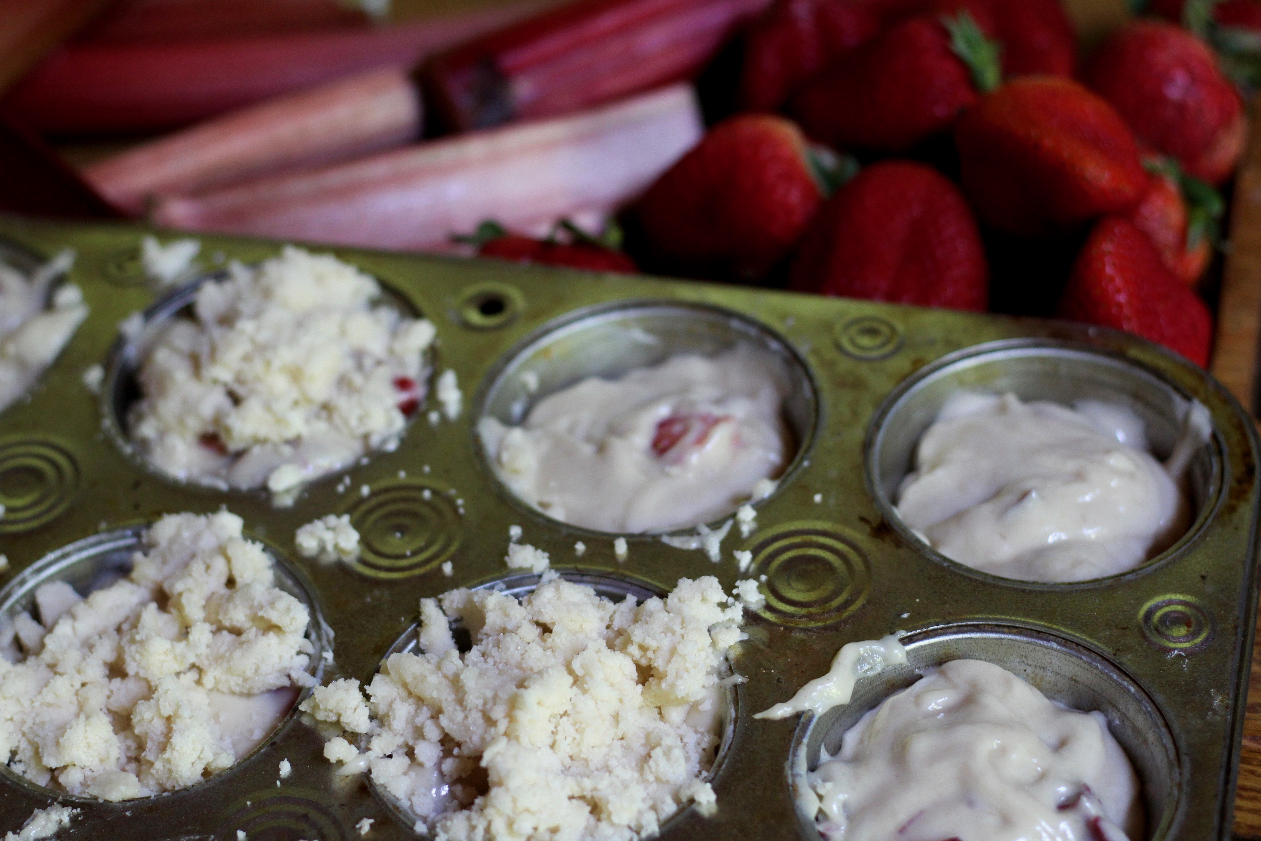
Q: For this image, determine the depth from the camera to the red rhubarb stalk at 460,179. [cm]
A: 45.0 centimeters
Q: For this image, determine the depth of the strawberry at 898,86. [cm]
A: 41.3 centimeters
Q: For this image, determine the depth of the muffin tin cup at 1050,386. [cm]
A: 35.0 centimeters
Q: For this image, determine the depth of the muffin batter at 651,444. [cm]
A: 34.9 centimeters
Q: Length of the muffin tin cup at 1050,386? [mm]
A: 67 millimeters
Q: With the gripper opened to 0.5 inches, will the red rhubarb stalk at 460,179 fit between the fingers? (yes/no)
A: no
